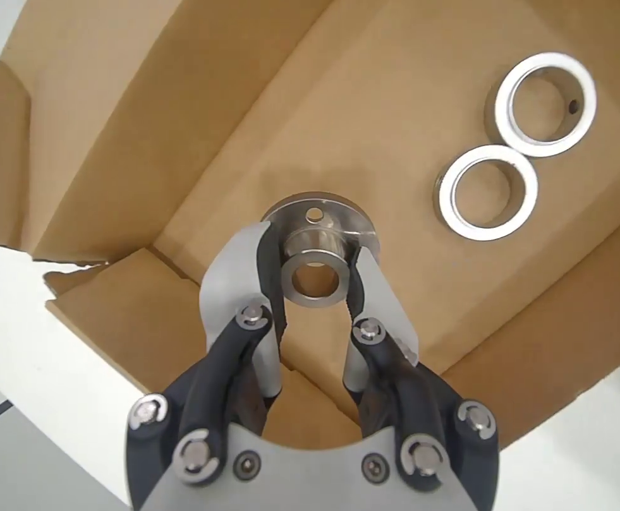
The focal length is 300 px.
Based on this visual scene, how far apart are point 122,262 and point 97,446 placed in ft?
0.66

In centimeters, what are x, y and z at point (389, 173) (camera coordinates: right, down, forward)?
(4.5, -4.7, 17.1)

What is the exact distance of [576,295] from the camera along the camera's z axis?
0.15 metres

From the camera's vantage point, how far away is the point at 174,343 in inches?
6.71

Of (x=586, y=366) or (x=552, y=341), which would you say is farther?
(x=552, y=341)

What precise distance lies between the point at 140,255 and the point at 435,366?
202 millimetres

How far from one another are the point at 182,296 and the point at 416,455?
0.17 metres

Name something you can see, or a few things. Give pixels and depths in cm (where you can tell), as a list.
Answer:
- flanged bushing (327, 213)
- cardboard box (396, 44): 15.5 cm

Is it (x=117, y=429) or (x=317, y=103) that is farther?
(x=117, y=429)

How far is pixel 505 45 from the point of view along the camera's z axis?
147 millimetres

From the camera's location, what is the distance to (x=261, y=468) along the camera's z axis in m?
0.06

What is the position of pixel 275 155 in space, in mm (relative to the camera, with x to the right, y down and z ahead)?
(-20, -59, 178)

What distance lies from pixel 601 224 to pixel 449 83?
117 millimetres

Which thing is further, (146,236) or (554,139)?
(146,236)

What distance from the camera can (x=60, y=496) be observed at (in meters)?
0.41

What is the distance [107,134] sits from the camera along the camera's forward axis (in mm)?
128

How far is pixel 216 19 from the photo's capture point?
0.400ft

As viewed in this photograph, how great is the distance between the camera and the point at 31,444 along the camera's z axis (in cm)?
43.0
